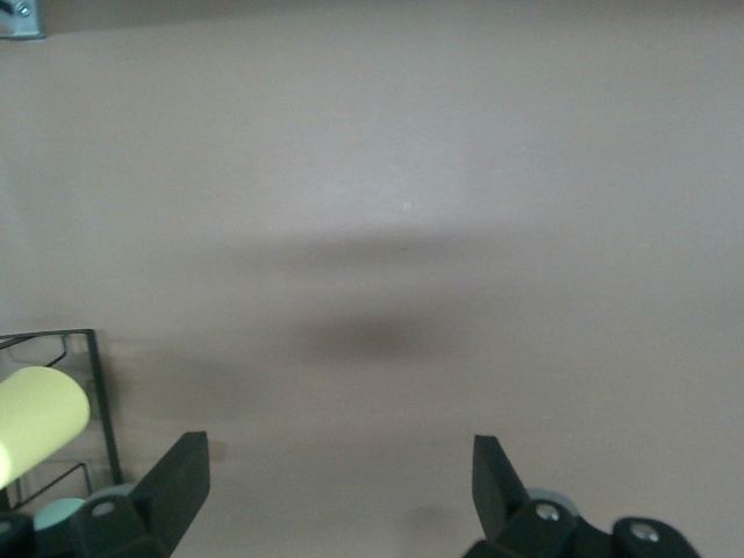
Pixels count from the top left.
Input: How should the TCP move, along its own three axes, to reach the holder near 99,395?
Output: left 273 mm, down 94 mm, forward 293 mm
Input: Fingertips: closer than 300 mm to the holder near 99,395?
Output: no
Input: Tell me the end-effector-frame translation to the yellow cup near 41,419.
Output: left 234 mm, down 61 mm, forward 161 mm
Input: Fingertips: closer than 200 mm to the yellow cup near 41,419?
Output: no
